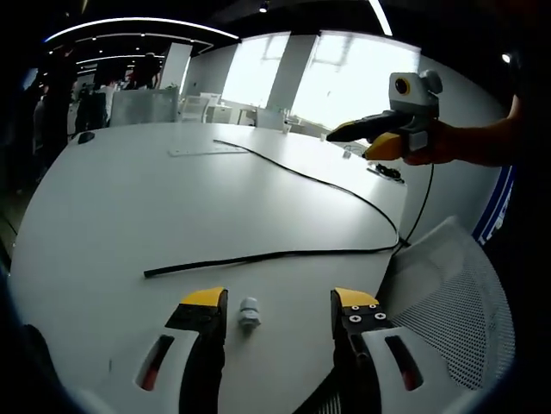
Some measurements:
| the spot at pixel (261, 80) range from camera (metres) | 3.38 |
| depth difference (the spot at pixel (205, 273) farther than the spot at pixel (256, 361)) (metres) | 0.07 |
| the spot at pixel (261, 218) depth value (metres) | 0.32 |
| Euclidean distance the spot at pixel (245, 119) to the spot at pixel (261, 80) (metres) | 1.07 |
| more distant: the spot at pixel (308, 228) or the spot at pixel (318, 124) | spot at pixel (318, 124) |
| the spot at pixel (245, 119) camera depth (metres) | 3.48 |
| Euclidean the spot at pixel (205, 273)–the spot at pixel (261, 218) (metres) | 0.15 |
